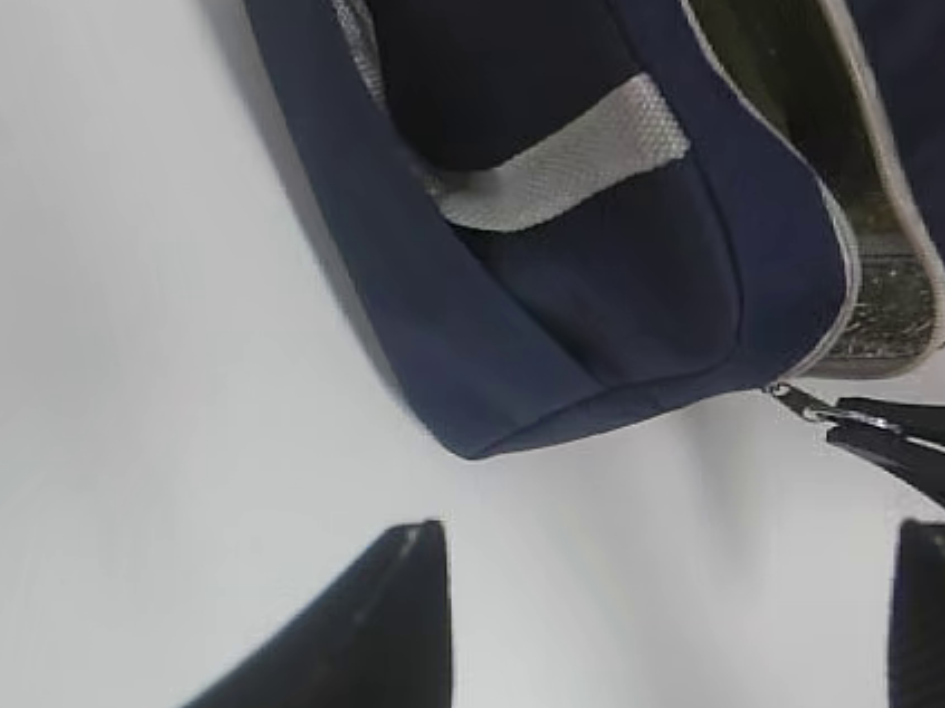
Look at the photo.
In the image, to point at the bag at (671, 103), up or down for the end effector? Up
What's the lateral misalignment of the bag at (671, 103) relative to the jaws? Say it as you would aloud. Right five millimetres
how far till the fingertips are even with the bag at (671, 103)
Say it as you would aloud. One hundred fifty-two millimetres
